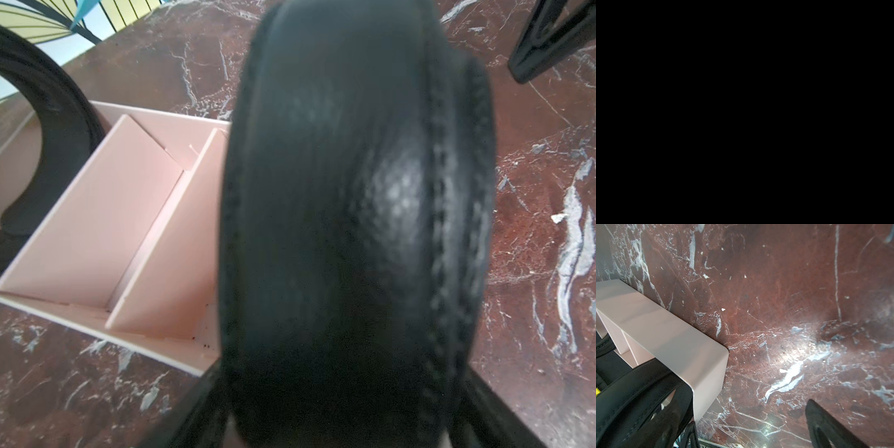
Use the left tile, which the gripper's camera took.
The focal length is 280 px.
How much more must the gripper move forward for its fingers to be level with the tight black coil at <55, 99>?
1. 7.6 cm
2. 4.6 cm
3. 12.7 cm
3
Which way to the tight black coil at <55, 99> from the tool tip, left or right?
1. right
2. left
2
